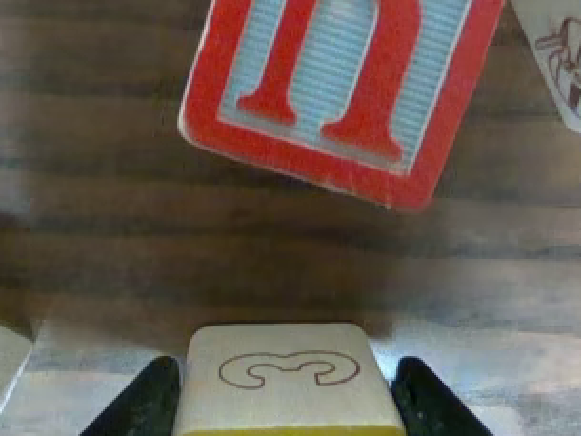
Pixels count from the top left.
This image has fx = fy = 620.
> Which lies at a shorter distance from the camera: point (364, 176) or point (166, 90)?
point (364, 176)
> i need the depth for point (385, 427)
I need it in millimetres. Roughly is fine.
~77 millimetres
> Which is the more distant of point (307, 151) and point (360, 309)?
point (360, 309)
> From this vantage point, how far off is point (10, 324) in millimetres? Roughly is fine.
~103 millimetres
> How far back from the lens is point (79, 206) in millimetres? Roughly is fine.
~99 millimetres
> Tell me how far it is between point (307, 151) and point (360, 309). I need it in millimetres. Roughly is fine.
~46 millimetres
